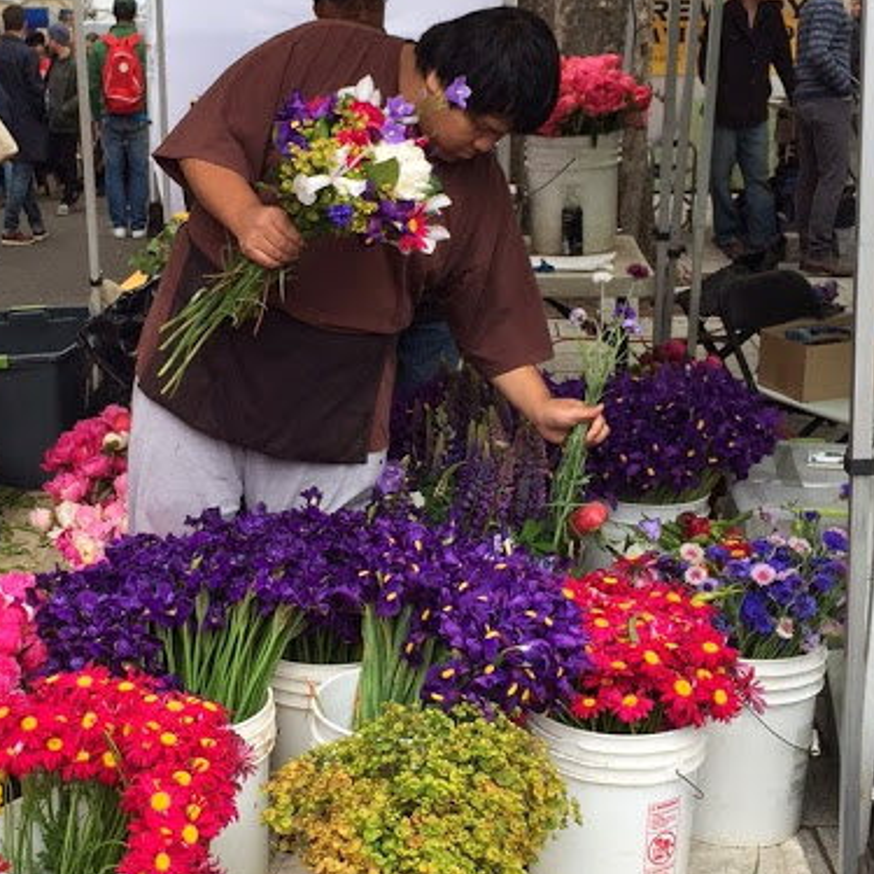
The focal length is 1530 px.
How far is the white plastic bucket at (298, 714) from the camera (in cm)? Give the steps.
Endpoints: (314, 664), (271, 767)
Real size: about 23.2 cm
Apparent size = sqrt((314 - 271)^2 + (767 - 664)^2) = 112 px
Depth = focal length * real size / apparent size = 1530 * 23.2 / 112 = 316.9 cm
